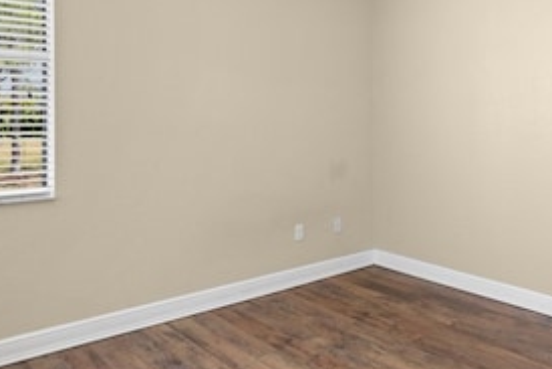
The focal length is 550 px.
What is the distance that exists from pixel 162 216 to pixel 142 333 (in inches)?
27.6

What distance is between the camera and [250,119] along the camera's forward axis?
3958 millimetres

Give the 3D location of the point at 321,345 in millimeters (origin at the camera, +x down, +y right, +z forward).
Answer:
(896, 266, 3291)

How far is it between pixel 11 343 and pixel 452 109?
322cm

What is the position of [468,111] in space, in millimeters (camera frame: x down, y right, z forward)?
(-549, 1419, 3992)

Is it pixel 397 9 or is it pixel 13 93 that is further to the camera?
pixel 397 9

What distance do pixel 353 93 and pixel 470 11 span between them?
3.76ft

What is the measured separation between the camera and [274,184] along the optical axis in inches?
164

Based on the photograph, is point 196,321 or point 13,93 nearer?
point 13,93

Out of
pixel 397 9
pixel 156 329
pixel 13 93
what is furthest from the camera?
pixel 397 9

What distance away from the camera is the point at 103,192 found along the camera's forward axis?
3344 mm

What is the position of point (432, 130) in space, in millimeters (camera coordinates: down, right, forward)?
(-442, 1220, 4251)

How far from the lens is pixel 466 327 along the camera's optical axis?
3.49 meters

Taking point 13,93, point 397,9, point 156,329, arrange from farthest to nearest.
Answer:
point 397,9
point 156,329
point 13,93

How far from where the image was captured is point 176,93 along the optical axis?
11.7ft

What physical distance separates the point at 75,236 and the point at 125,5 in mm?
1397

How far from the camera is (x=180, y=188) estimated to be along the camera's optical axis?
12.0 feet

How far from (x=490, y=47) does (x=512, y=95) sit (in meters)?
0.39

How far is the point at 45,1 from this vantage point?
3.00 m

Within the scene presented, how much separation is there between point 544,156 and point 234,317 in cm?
228

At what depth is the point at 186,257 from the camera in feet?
12.3

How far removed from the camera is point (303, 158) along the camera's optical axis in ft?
14.1
